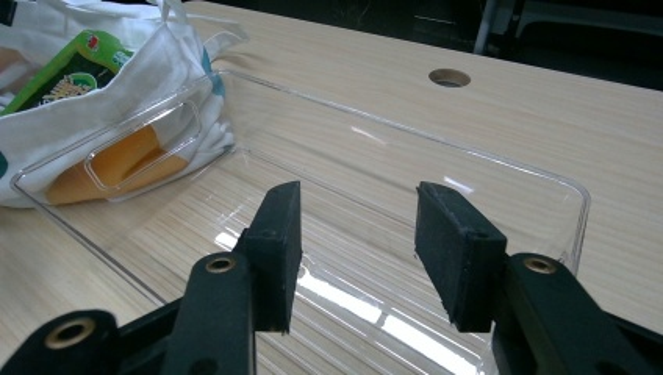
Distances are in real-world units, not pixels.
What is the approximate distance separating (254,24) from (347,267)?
486mm

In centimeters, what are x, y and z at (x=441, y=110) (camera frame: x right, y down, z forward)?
(11.7, -8.2, 35.9)

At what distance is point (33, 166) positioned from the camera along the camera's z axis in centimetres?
19.0

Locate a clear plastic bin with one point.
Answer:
[376, 178]

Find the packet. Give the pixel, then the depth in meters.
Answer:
[68,71], 0.293 meters

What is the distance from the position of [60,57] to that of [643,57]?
3.904ft

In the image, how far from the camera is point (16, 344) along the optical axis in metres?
0.195

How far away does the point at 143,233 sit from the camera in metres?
0.250

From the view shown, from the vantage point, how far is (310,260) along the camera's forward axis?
23.0cm

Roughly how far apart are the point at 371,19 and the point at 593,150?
1678mm

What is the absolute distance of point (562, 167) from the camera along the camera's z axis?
291 mm

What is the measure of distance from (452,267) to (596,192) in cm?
26.6

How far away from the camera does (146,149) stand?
25.7 centimetres

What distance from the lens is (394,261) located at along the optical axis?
8.97 inches

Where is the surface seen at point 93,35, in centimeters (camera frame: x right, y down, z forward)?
(-20.8, -13.3, 29.5)

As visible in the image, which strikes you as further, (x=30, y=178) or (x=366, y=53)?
(x=366, y=53)

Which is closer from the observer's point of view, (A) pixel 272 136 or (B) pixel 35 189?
(B) pixel 35 189

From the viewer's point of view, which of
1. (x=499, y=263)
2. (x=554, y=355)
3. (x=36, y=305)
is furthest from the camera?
(x=36, y=305)

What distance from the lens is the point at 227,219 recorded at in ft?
0.846
